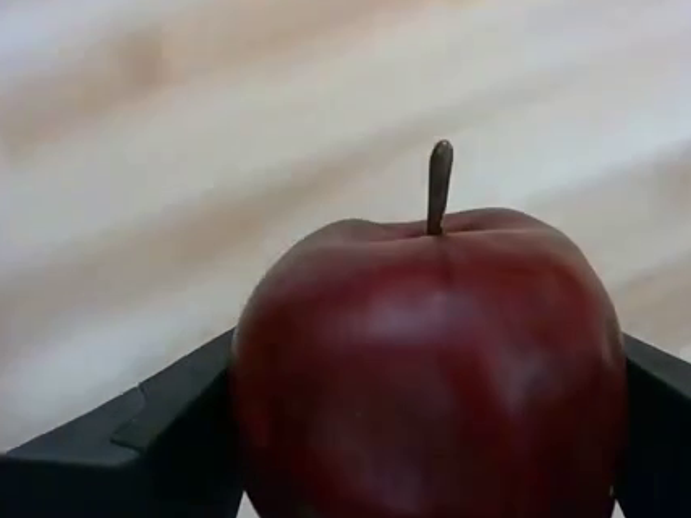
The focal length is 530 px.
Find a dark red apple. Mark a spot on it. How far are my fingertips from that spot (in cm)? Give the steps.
Where the fingertips would meet: at (422, 342), depth ≈ 11.0 cm
Dark red apple: at (431, 394), depth ≈ 6.9 cm
Ahead = object depth - fingertip depth = 6.9 - 11.0 = -4.1 cm
Right of the fingertips ≈ -0.2 cm
Down from the fingertips ≈ 0.0 cm
Distance = sqrt(ahead^2 + right^2 + down^2) = sqrt((-4.1)^2 + (-0.2)^2 + 0.0^2) = 4.1 cm
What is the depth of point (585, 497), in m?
0.07
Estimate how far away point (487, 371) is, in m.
0.07
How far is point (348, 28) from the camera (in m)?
0.21
